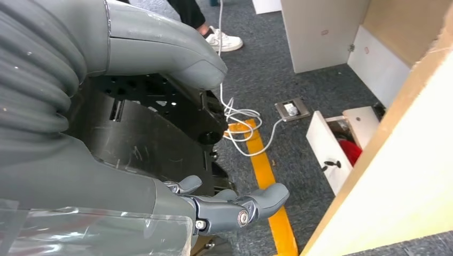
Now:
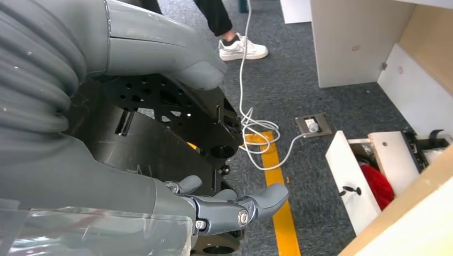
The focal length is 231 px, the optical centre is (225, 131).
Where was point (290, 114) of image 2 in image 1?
[269, 101]
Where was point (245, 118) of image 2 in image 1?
[227, 108]
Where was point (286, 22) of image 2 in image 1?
[257, 12]
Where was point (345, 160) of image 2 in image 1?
[324, 137]
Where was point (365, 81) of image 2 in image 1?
[336, 64]
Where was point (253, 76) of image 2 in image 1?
[230, 67]
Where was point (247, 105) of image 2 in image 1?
[227, 96]
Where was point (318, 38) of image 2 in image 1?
[288, 25]
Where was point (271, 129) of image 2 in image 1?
[253, 116]
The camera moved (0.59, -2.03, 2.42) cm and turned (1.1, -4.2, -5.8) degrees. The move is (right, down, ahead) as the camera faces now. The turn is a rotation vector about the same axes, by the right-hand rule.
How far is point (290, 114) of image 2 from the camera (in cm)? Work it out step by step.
Same point in image 1: (269, 101)
Lens distortion: small
Corrected for the turn = (269, 101) rotated by (-1.1, 4.2, 5.8) degrees = (289, 111)
Disparity in y = 111 - 114 = -3 px, too small to triangulate
Depth ≈ 112.0 cm
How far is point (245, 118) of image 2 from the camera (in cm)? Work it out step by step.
Same point in image 1: (227, 108)
Lens distortion: small
Corrected for the turn = (227, 108) rotated by (-1.1, 4.2, 5.8) degrees = (246, 114)
Disparity in y = 114 - 118 = -4 px, too small to triangulate
Depth ≈ 113.4 cm
